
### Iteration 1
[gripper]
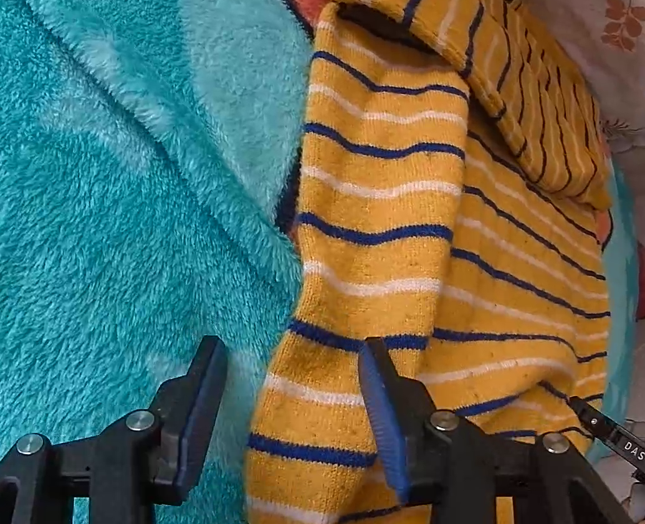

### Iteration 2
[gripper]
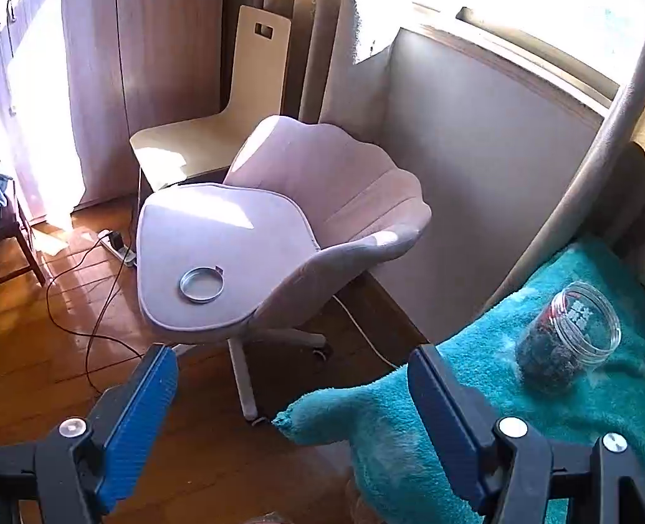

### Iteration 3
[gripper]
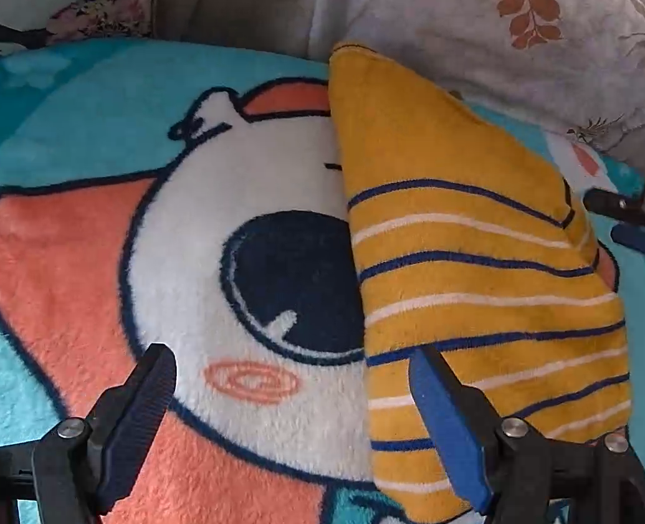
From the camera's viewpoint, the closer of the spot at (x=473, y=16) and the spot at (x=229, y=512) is the spot at (x=229, y=512).
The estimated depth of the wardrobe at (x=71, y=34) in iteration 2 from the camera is 881 millimeters.
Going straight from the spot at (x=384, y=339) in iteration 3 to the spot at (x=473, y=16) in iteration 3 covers 251 millimeters.
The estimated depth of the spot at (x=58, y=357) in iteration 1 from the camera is 90 millimeters.
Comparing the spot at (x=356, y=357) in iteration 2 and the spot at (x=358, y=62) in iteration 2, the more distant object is the spot at (x=356, y=357) in iteration 2.
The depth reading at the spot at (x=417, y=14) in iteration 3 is 243 millimeters.
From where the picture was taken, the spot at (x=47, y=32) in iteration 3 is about 191 millimeters away.
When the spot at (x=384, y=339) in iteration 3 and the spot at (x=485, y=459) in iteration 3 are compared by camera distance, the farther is the spot at (x=384, y=339) in iteration 3.
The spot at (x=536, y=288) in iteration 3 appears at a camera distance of 193 millimeters.
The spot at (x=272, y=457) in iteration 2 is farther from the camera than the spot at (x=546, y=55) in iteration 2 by 273 millimeters.
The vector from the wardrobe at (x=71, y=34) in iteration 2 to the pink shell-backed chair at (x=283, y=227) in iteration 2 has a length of 973 millimeters.
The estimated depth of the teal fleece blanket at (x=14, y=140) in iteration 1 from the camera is 85 millimeters.
